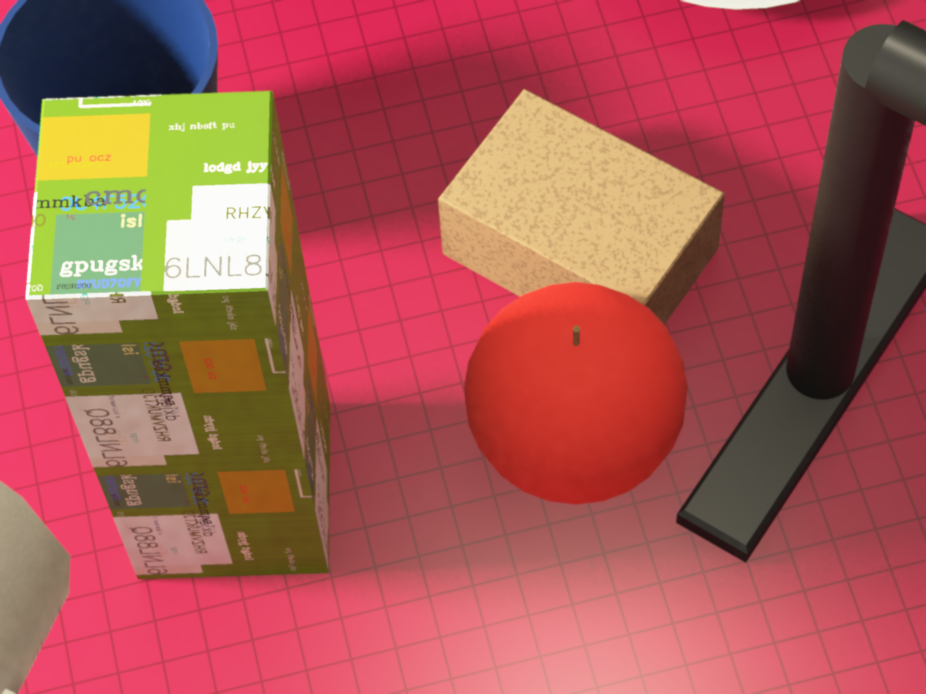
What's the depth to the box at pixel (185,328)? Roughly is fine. around 69 centimeters
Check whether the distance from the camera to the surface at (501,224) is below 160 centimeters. yes
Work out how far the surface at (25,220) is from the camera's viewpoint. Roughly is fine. around 94 centimeters
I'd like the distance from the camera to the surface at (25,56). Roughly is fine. around 88 centimeters
